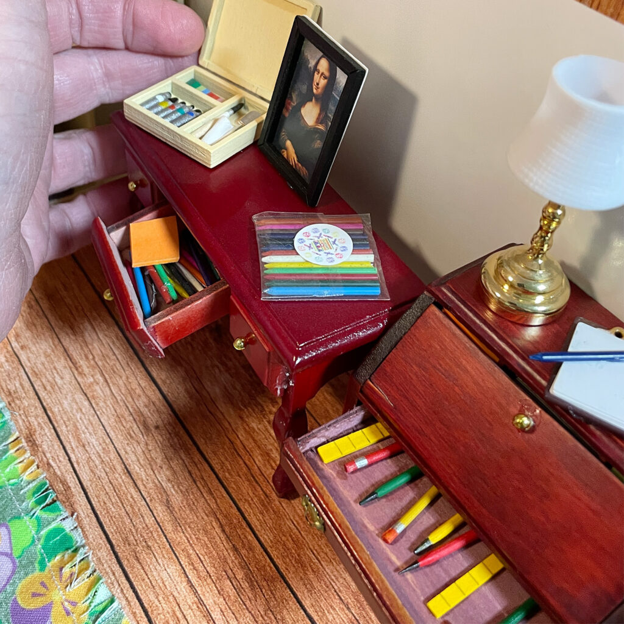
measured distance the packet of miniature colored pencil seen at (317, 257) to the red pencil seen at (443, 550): 8.4 cm
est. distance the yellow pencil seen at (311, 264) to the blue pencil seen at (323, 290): 1.0 cm
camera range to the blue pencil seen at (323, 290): 24.1 cm
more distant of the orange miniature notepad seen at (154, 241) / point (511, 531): the orange miniature notepad seen at (154, 241)
